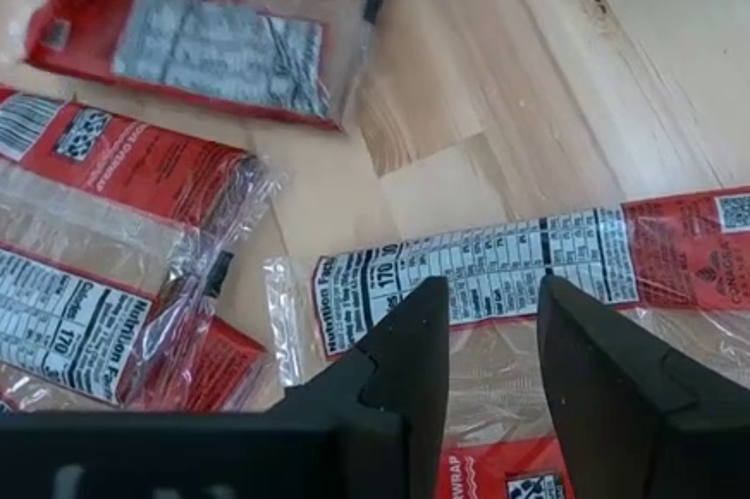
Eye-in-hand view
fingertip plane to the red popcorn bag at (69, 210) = 8.8 cm
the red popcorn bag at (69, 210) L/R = left
